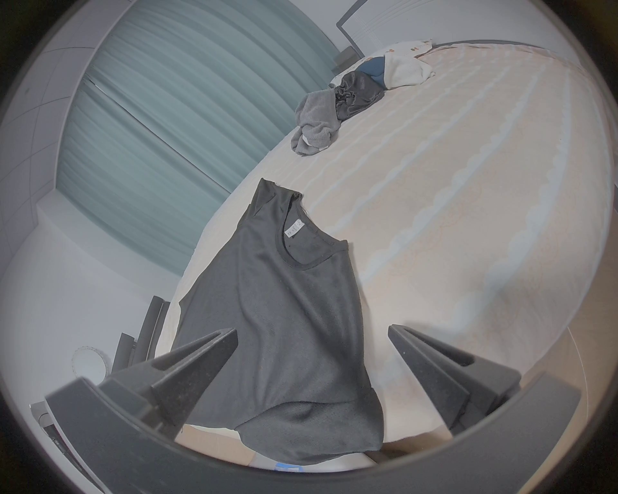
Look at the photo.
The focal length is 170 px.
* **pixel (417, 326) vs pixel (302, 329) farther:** pixel (302, 329)
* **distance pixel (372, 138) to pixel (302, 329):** 32.3 cm
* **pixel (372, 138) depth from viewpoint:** 26.0 cm
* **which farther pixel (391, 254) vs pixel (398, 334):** pixel (391, 254)
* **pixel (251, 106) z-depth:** 110.8 cm
